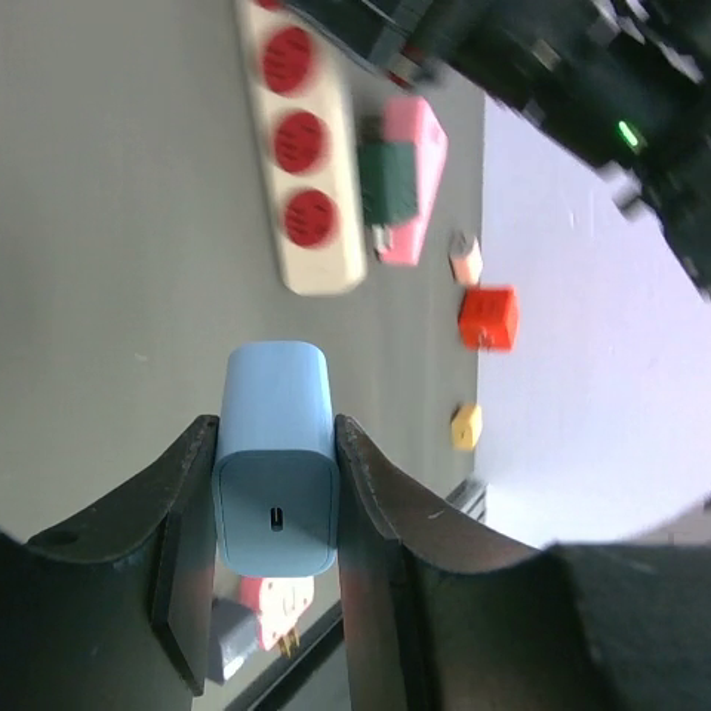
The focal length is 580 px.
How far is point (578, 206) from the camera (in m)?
0.78
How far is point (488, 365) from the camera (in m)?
0.87
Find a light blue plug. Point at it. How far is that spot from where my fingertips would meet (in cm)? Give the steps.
Where the fingertips would meet: at (276, 431), depth ≈ 14.9 cm
Light blue plug: at (276, 462), depth ≈ 12.0 cm
Ahead = object depth − fingertip depth = 12.0 − 14.9 = -2.9 cm
Right of the fingertips ≈ 0.0 cm
Down from the fingertips ≈ 0.3 cm
Distance = √(ahead² + right² + down²) = √((-2.9)² + 0.0² + 0.3²) = 2.9 cm
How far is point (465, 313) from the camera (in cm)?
73.5
